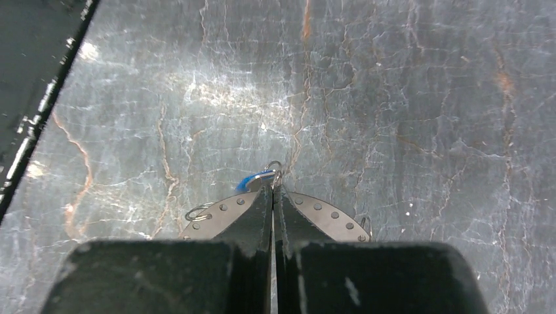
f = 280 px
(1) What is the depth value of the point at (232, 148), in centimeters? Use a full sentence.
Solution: Measured from the camera, the point at (232, 148) is 22.2 centimeters away.
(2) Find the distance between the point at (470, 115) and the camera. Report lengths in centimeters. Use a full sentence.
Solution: From the lens, the point at (470, 115) is about 22.8 centimeters away.
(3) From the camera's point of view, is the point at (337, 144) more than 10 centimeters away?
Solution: Yes.
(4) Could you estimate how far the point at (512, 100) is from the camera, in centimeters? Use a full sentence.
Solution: Seen from the camera, the point at (512, 100) lies at a depth of 23.0 centimeters.
